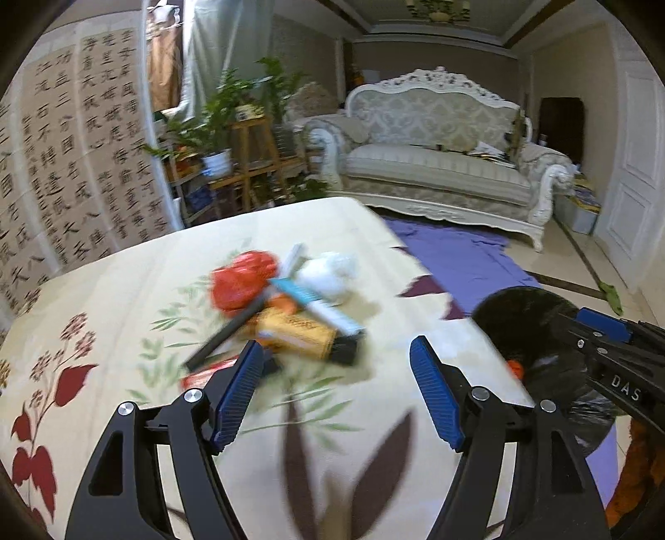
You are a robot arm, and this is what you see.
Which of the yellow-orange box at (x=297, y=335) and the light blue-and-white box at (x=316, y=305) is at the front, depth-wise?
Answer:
The yellow-orange box
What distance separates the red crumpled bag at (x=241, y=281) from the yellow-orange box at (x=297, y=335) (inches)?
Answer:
2.7 inches
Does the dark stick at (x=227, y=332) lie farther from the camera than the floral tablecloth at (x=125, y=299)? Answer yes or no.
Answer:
No
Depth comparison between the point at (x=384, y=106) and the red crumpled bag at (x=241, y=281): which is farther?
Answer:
The point at (x=384, y=106)
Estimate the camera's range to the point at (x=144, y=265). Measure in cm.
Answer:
29.5 centimetres
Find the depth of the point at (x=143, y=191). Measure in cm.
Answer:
82.0 centimetres
